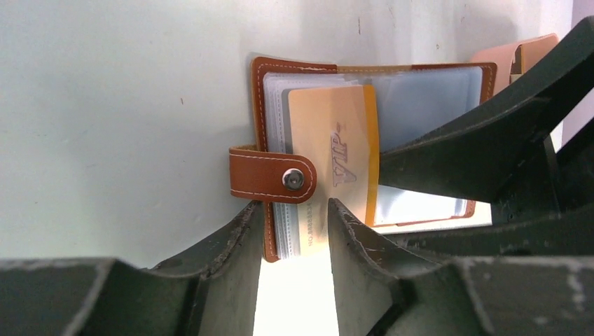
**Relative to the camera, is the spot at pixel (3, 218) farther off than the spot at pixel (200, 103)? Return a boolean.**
False

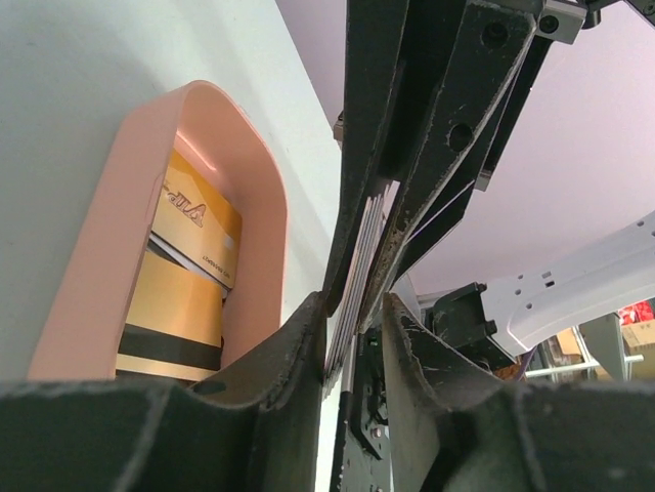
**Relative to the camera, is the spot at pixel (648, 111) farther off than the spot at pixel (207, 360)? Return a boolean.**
True

